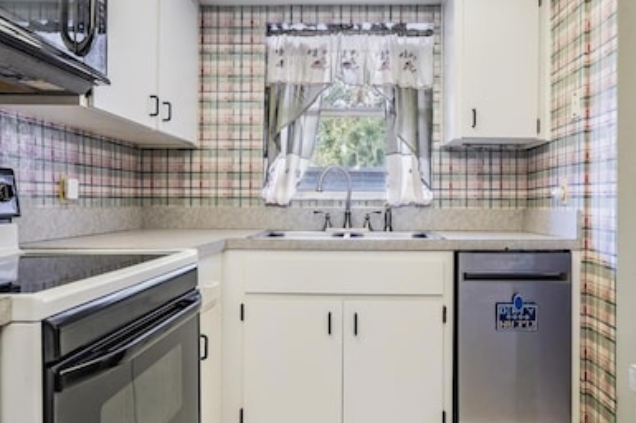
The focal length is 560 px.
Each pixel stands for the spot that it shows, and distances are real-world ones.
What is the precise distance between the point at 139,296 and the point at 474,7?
206 cm

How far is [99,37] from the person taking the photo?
1698 millimetres

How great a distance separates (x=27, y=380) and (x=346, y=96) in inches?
95.0

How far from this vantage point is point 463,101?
2.62 m

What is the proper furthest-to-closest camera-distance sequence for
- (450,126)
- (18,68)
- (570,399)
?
1. (450,126)
2. (570,399)
3. (18,68)

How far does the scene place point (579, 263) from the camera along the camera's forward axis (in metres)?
2.26

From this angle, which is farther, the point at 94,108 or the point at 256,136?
the point at 256,136

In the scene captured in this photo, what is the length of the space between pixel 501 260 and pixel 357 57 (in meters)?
1.37

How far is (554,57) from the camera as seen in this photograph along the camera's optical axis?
2556mm

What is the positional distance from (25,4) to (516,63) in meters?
2.05

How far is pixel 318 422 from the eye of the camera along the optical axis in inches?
91.7

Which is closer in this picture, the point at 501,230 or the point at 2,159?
the point at 2,159

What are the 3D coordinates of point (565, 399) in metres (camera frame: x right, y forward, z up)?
(1.02, 2.26, -0.77)

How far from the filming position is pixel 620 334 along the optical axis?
198 centimetres

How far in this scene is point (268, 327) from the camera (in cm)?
235

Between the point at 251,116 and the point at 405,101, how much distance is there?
2.71 ft

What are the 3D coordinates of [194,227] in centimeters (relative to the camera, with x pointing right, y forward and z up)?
(-65, 305, -8)

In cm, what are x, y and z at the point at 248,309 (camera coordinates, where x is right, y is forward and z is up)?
(-28, 237, -41)

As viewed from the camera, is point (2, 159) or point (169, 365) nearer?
point (169, 365)

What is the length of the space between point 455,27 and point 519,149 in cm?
75

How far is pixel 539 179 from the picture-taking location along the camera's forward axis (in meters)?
2.76

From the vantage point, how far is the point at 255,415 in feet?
7.71

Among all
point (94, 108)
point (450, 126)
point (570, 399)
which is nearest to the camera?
point (94, 108)
